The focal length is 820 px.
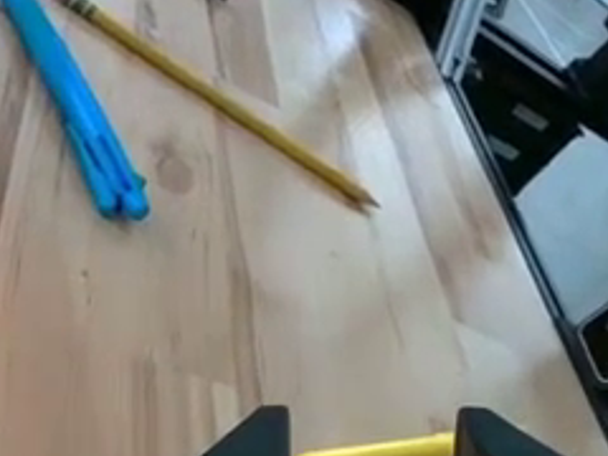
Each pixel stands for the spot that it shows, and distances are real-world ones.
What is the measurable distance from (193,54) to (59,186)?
0.170 meters

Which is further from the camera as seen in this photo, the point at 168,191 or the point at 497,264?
the point at 497,264

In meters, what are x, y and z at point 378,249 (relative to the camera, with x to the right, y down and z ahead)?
(0.039, 0.012, 0.426)

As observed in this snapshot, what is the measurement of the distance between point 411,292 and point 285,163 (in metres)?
0.093

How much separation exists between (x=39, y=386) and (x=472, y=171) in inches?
16.43

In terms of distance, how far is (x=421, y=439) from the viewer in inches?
12.54

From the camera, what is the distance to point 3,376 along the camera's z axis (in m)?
0.233

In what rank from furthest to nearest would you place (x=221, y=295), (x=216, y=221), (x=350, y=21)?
(x=350, y=21) → (x=216, y=221) → (x=221, y=295)

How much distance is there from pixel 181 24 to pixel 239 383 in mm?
257

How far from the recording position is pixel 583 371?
45.4cm

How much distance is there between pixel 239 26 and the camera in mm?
523

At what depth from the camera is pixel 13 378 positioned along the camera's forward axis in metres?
0.234

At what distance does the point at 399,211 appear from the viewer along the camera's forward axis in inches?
18.66

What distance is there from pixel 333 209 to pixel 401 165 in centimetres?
11.2

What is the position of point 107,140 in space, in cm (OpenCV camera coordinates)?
(-7.7, -3.4, 32.8)

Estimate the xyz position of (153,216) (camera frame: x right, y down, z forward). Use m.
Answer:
(-0.060, -0.004, 0.330)

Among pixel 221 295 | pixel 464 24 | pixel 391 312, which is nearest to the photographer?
pixel 221 295

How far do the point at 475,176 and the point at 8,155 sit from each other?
36.6cm

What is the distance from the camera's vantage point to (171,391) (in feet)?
0.877

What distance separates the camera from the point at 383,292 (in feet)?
1.298

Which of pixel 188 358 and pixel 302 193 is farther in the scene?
pixel 302 193

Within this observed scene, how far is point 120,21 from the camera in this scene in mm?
432

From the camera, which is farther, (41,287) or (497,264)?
(497,264)
